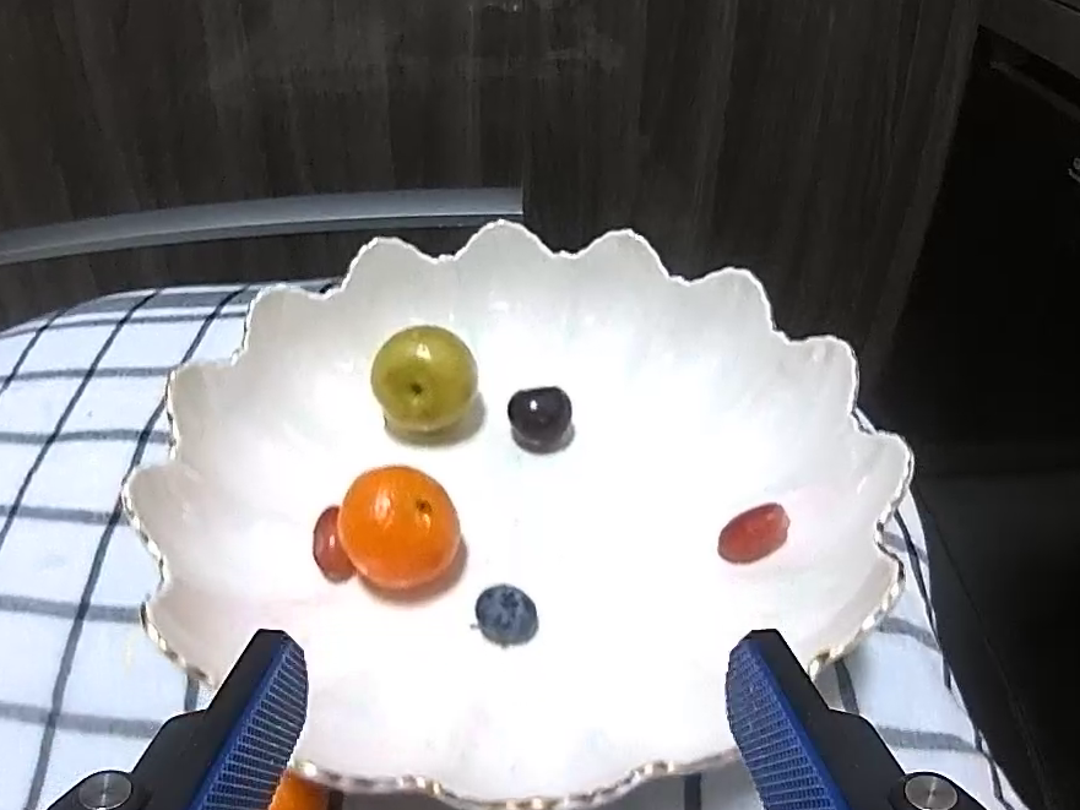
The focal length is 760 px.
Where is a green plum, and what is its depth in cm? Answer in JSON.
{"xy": [421, 374], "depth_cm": 32.6}
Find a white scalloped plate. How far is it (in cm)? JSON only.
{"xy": [706, 413], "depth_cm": 33.9}
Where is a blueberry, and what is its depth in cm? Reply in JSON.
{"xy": [509, 618], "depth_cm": 26.4}
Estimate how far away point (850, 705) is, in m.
0.244
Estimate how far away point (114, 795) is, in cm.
7.2
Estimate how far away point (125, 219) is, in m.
0.659
